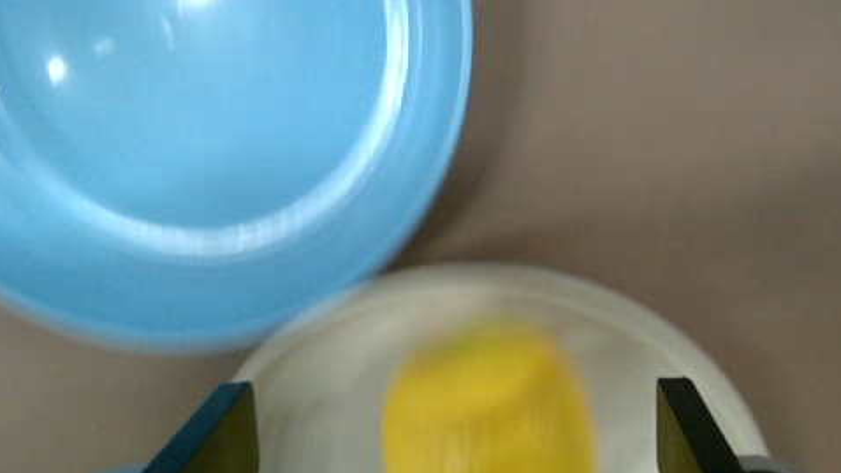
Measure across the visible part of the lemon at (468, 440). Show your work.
Real span ~ 6.4 cm
Opposite edges: (382, 440), (595, 440)
Apparent span = 595 - 382 = 213 px
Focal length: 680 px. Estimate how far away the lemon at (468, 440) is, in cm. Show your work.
Depth = focal length * real span / apparent span = 680 * 6.4 / 213 = 20.4 cm
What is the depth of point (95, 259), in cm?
22.0
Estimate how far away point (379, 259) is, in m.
0.21
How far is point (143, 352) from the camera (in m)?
0.25
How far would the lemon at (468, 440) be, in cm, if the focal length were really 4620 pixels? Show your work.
Depth = focal length * real span / apparent span = 4620 * 6.4 / 213 = 138.8 cm
